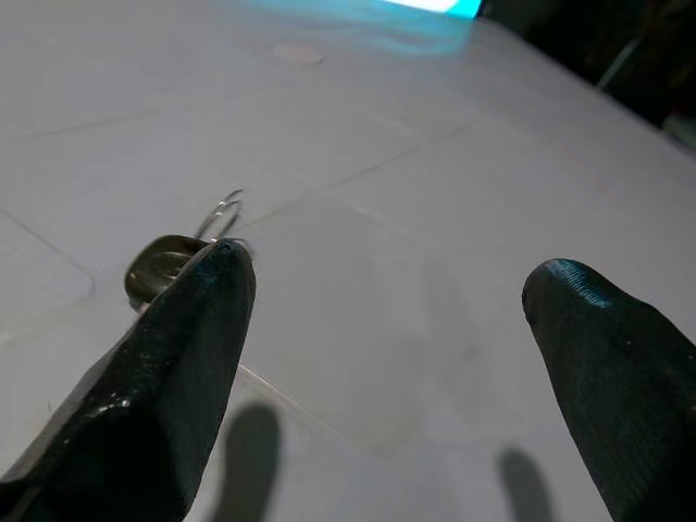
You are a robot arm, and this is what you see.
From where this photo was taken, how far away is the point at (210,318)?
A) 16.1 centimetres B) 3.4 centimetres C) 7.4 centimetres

C

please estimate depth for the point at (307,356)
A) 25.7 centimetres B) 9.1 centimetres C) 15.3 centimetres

C

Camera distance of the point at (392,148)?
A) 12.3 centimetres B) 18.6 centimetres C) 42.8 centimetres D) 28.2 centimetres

D

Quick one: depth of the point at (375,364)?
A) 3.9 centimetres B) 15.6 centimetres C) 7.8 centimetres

B

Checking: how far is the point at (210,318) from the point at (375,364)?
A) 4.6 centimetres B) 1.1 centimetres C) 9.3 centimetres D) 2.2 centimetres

C

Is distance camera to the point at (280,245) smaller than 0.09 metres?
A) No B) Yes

A

